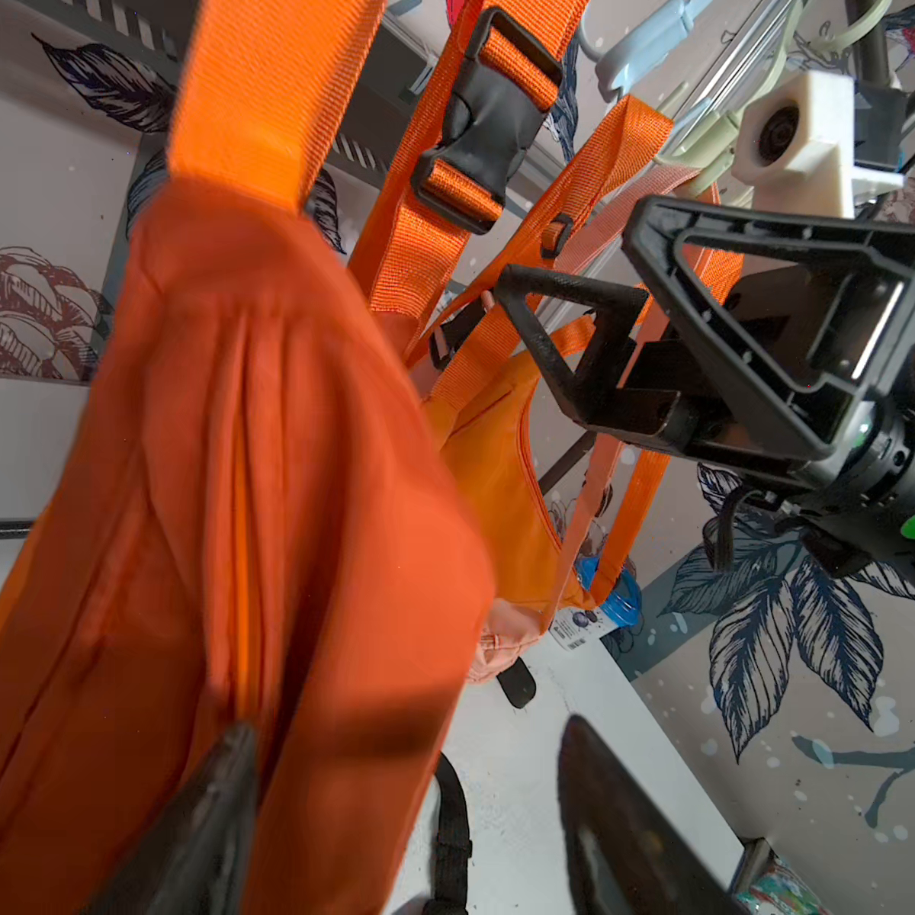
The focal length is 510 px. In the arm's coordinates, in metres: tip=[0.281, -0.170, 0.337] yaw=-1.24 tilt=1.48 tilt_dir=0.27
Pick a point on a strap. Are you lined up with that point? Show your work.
Strap: pixel (273, 68)
Spot straight below the gripper: (371, 769)
Gap right in the picture: about -0.083 m
Gap up in the picture: about 0.121 m
Picture right, in the arm's axes = (cos(yaw), sin(yaw)) = (cos(-1.24), sin(-1.24)) = (0.325, -0.946)
Picture up, in the arm's axes = (-sin(yaw), cos(yaw)) = (0.946, 0.325)
Move = gap right * picture right + gap up * picture up = -0.083 * (0.325, -0.946) + 0.121 * (0.946, 0.325) = (0.087, 0.118) m
Goal = tip + move = (0.281, -0.170) + (0.087, 0.118) = (0.368, -0.052) m
Distance to move = sqrt(0.087^2 + 0.118^2) = 0.147 m
Lined up (within 0.02 m)? 0.147 >= 0.02, so no
